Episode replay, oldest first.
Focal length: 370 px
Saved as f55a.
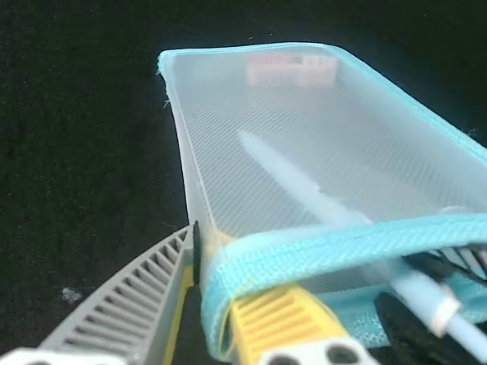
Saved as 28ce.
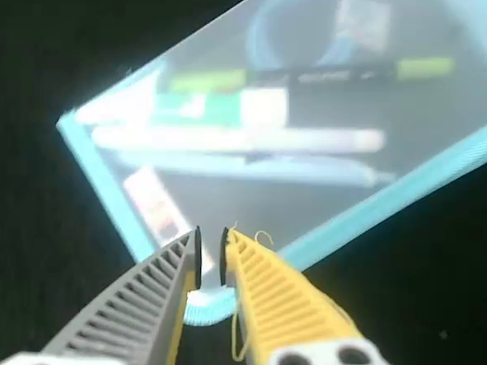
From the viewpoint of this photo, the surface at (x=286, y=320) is 8.9 cm away.
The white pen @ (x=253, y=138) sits 20.5 cm from the camera.
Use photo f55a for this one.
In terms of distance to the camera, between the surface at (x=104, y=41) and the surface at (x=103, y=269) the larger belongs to the surface at (x=104, y=41).
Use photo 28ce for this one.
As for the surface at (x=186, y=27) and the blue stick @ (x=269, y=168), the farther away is the surface at (x=186, y=27).
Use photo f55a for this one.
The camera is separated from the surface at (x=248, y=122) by 24.4 cm.
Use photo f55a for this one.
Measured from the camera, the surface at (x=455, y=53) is 29.8 cm away.
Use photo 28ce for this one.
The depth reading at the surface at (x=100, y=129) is 21.5 cm.
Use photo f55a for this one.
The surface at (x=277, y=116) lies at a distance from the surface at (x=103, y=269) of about 15.5 cm.
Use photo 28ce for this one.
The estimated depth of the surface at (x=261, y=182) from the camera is 19.8 cm.
